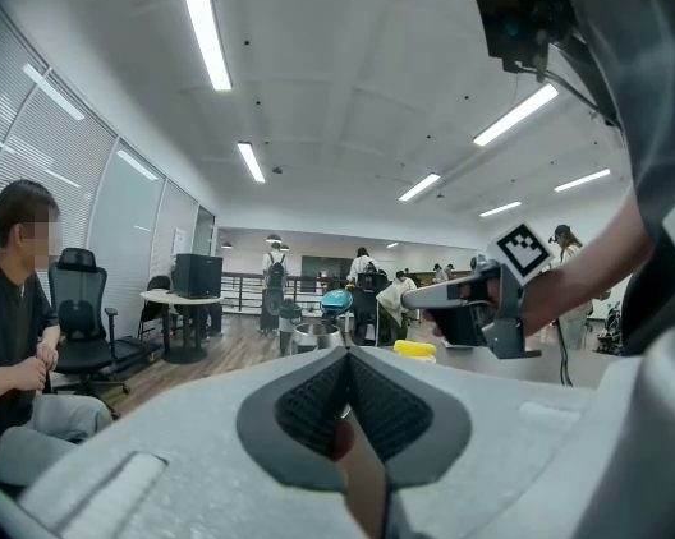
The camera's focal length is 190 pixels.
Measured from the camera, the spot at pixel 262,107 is 99.1 inches away.
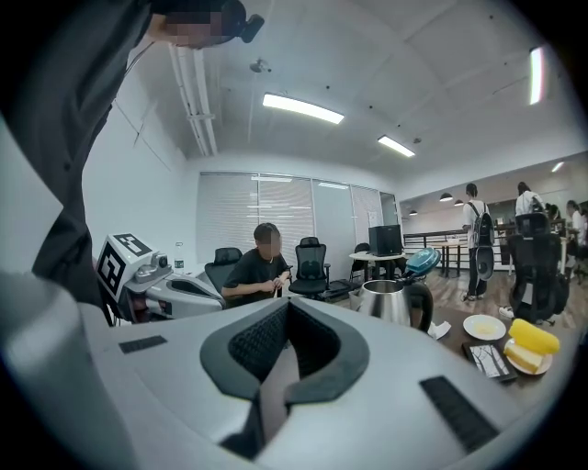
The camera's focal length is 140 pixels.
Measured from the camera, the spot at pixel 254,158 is 98.4 inches away.
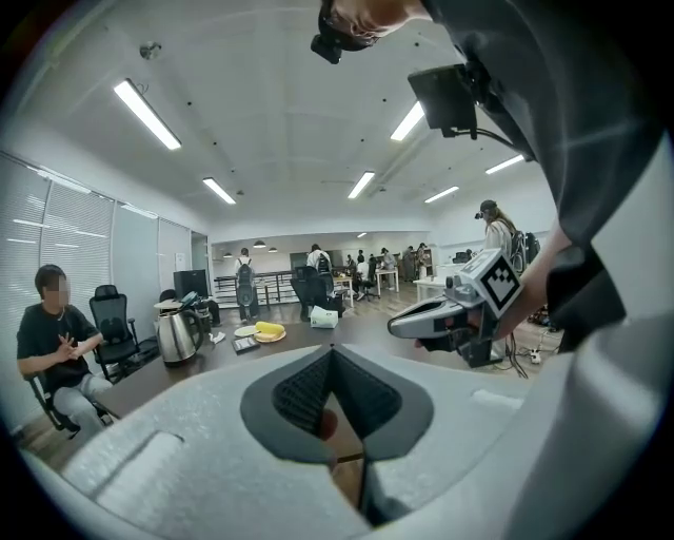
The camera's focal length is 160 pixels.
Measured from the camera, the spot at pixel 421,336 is 7.4 inches away.
